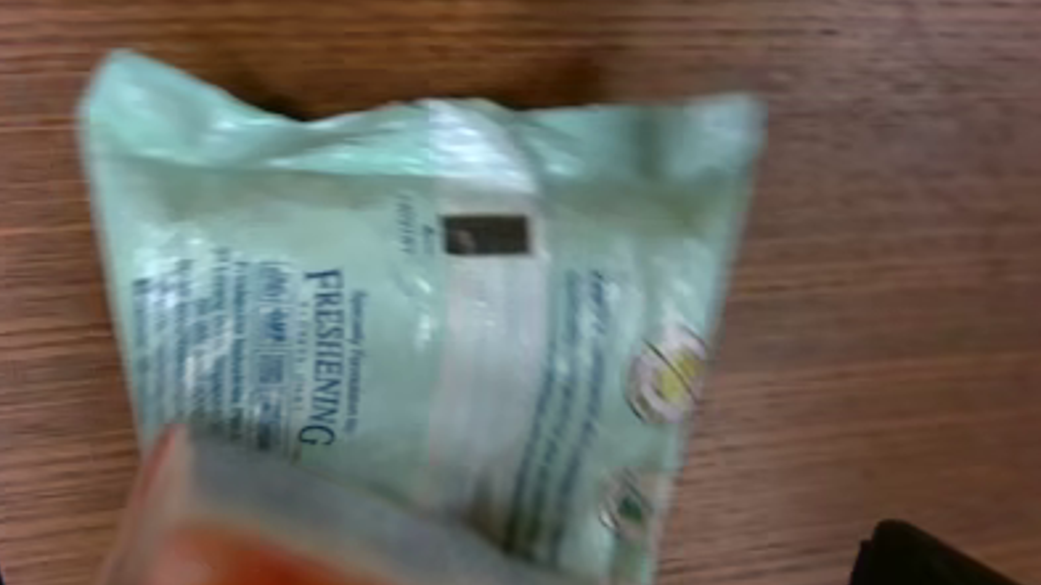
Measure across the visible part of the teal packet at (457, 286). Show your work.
Physical size ≈ 7.7 cm
Opposite edges: (90, 194), (706, 350)
Apparent size = √((706 − 90)² + (350 − 194)²) = 635 px
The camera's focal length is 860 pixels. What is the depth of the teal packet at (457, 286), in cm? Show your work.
Depth = focal length × physical size ÷ apparent size = 860 × 7.7 ÷ 635 = 10.4 cm
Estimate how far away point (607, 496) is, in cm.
11.1
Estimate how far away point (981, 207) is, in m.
0.145
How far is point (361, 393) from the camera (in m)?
0.099
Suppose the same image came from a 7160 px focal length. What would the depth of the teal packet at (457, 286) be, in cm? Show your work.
Depth = focal length × physical size ÷ apparent size = 7160 × 7.7 ÷ 635 = 86.8 cm
